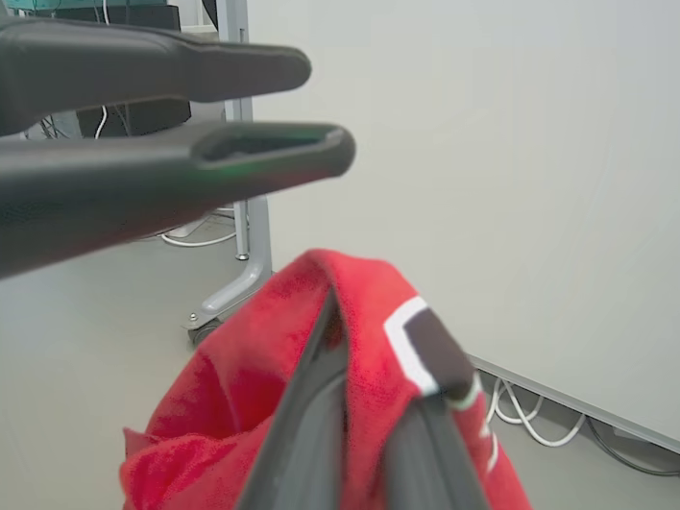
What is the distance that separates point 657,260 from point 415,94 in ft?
1.161

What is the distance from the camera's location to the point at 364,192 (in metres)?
0.715

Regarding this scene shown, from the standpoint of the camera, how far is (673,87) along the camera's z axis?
44.3 cm

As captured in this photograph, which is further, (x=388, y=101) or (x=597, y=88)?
(x=388, y=101)

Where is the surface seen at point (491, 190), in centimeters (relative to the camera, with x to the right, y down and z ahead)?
(19.5, -8.3, 59.7)

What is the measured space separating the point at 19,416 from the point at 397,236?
624mm

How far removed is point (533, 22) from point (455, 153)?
0.172 m

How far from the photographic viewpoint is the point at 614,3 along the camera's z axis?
0.446 m

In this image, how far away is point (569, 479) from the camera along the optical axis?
62.0cm

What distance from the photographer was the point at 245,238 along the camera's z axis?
1102 millimetres

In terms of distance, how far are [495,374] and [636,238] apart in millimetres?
298

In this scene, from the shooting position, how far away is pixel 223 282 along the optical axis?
102.8cm

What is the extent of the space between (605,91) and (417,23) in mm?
233

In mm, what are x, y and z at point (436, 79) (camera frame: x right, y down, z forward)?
(120, -219, 582)

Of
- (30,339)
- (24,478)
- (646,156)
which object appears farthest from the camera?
(30,339)

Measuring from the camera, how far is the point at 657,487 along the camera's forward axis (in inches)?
23.93

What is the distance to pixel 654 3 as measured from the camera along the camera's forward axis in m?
0.427

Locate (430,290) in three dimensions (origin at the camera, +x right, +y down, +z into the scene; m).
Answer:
(0.139, 0.055, 0.714)

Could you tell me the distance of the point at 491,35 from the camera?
20.66 inches

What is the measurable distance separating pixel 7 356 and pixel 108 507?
0.390 metres

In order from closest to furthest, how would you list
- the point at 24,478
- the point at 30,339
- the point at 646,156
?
the point at 646,156, the point at 24,478, the point at 30,339

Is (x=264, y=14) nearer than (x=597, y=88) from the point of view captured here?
No
